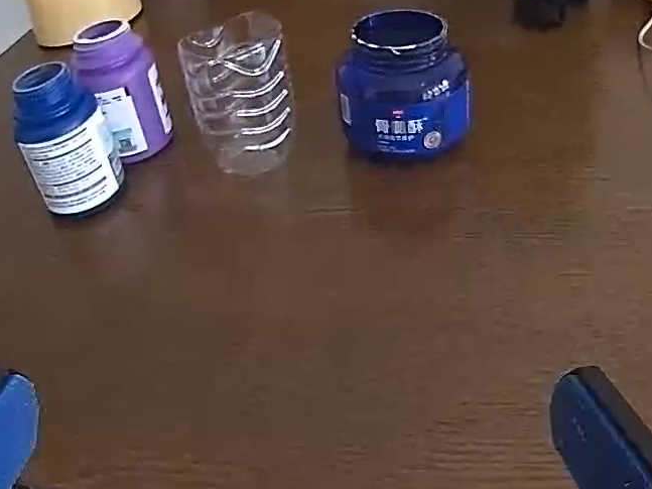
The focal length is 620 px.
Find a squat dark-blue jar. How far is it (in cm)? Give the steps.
Position in the image: (403, 91)
Edges: (335, 85), (471, 85)
Span in the image = 471 - 335 = 136 px
Actual span ≈ 8.7 cm
Distance from the camera = focal length × actual span / span in the image = 620 × 8.7 / 136 = 39.7 cm
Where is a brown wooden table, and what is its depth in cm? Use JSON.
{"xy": [406, 313], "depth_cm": 30.6}
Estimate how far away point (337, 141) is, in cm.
44.0
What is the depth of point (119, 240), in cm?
38.7
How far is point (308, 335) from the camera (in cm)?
30.5
